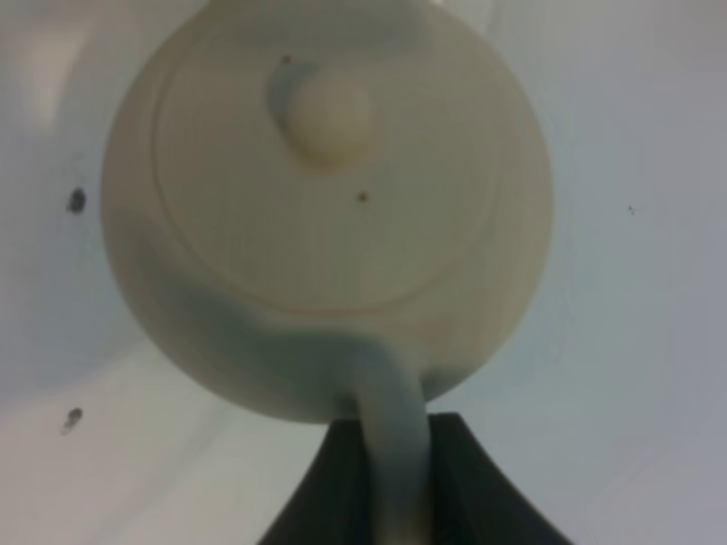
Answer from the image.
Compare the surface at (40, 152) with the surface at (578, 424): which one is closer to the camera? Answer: surface at (40, 152)
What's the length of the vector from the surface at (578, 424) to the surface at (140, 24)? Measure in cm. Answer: 28.2
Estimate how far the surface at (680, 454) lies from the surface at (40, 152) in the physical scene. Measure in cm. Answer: 34.9
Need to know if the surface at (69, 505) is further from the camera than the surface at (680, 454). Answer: No
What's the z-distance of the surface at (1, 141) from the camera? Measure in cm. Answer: 18.8
